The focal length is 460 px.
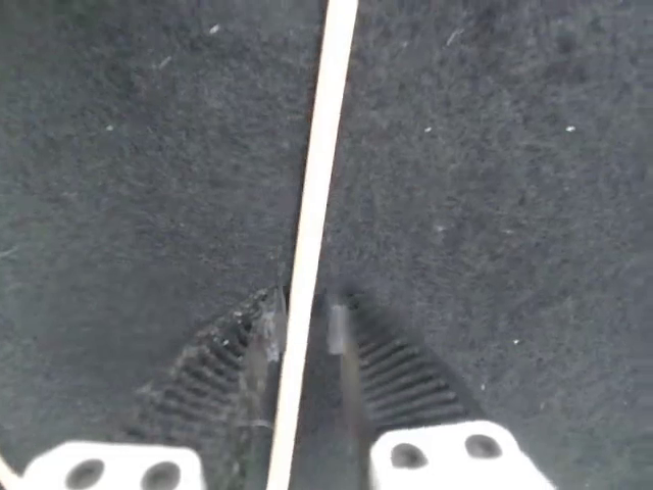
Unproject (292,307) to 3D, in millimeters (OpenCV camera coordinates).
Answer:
(-7, 17, 115)

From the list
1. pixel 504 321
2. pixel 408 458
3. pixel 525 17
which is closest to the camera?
pixel 408 458

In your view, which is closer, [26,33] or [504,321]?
[26,33]

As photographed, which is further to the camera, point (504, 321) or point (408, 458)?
point (504, 321)

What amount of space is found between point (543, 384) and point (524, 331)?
1.9cm

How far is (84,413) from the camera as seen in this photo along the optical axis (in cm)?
12.9

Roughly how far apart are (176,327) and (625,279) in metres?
0.118

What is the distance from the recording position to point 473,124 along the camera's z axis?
107mm

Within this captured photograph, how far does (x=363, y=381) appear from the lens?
9.2 cm

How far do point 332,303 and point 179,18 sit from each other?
0.237 ft

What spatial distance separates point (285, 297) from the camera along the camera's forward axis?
116 millimetres

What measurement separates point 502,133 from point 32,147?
0.107m

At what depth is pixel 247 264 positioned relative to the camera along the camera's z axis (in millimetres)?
115

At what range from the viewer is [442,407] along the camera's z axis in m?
0.086

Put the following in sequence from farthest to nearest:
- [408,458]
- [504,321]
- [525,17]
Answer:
[504,321], [525,17], [408,458]

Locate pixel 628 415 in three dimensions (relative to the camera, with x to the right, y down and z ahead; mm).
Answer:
(91, 53, 138)

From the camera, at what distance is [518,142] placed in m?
0.109

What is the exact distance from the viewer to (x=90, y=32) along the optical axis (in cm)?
9.6

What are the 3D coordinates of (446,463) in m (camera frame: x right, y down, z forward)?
(0.020, 0.036, 0.074)

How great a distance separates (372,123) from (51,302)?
0.090m

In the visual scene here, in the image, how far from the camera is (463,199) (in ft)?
0.369

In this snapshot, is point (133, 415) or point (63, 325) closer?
point (133, 415)
